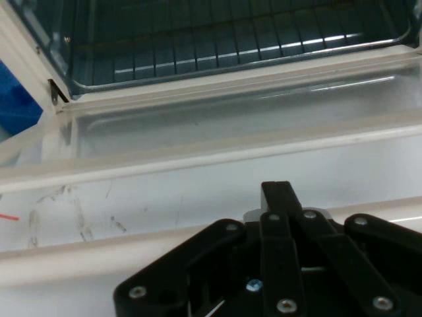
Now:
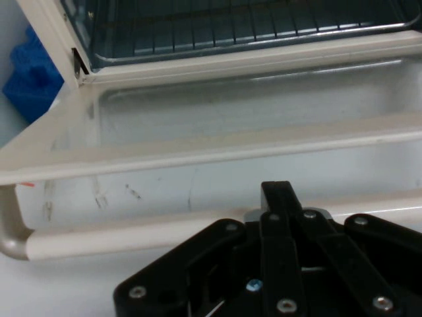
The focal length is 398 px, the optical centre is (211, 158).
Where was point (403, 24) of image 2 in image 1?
[393, 40]
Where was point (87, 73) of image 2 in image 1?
[66, 101]
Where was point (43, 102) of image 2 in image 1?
[28, 120]
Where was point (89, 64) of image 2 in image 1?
[68, 92]
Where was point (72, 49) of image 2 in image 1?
[49, 80]
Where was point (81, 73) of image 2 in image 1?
[59, 101]
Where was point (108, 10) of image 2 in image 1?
[86, 30]
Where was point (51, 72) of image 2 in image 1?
hidden
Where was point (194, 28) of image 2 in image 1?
[176, 47]
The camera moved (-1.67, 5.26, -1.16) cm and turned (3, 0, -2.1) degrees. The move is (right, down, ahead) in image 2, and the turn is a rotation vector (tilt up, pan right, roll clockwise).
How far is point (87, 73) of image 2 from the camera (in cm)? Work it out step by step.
Same point in image 1: (66, 101)
Lens distortion: small
With the camera's turn undone = (66, 101) rotated by (-3, 0, 2.1) degrees = (69, 117)
Shift in y = 117 - 73 = 44 px
Pixels from centre = 117 - 158 = -41 px
Depth = (focal length * move down - pixels from centre * move ahead) / shift = (398 * 5.26 - (-41) * (-1.16)) / 44 = (2093.48 - 47.56) / 44 = 2045.92 / 44 = 46.5 cm
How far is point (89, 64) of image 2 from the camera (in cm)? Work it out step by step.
Same point in image 1: (68, 92)
Lens distortion: small
With the camera's turn undone = (68, 92) rotated by (-3, 0, 2.1) degrees = (71, 108)
Shift in y = 108 - 64 = 44 px
Pixels from centre = 108 - 158 = -50 px
Depth = (focal length * move down - pixels from centre * move ahead) / shift = (398 * 5.26 - (-50) * (-1.16)) / 44 = (2093.48 - 58) / 44 = 2035.48 / 44 = 46.3 cm
